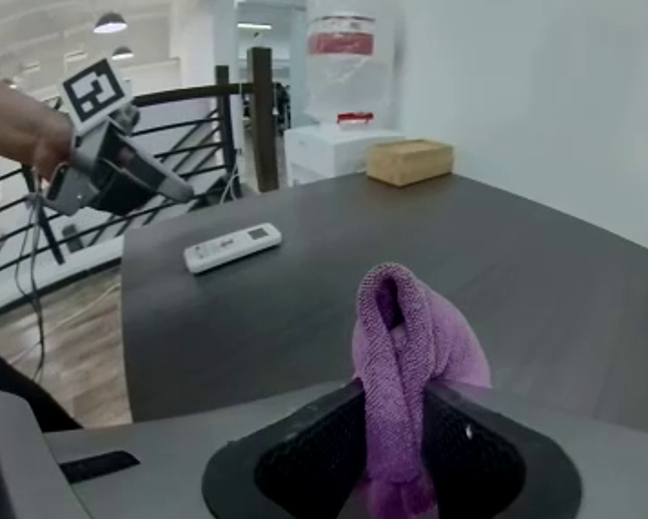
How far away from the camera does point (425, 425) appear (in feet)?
0.30

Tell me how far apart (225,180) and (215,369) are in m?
2.25

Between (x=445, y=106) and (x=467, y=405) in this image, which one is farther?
(x=445, y=106)

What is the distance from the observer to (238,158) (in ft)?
7.04

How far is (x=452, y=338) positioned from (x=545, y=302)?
27.6cm

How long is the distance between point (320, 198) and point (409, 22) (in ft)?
2.07

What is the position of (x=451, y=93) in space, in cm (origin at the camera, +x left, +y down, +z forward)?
(-32.9, -46.2, 62.0)

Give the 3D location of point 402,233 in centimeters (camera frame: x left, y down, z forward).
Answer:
(-12.6, -4.3, 43.1)

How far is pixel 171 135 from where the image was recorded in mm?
2306

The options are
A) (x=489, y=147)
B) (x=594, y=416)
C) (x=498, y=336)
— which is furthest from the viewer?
(x=489, y=147)

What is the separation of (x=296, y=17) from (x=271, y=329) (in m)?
5.16

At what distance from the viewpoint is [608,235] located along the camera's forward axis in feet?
1.25

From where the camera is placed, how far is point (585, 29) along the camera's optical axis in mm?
283

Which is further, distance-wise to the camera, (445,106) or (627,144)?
(445,106)

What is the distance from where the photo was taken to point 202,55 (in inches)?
134.18

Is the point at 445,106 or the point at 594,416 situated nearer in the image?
the point at 594,416

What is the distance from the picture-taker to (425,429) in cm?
9.0

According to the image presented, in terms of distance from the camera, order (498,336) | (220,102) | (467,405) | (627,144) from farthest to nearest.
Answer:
(220,102) > (627,144) > (498,336) > (467,405)

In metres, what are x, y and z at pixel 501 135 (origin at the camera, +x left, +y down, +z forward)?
(-0.431, -0.317, 0.547)

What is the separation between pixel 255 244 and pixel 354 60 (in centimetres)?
57.3

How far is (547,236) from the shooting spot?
0.39 m

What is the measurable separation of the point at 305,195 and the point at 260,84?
1.78 m

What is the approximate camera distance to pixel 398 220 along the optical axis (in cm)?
47.0
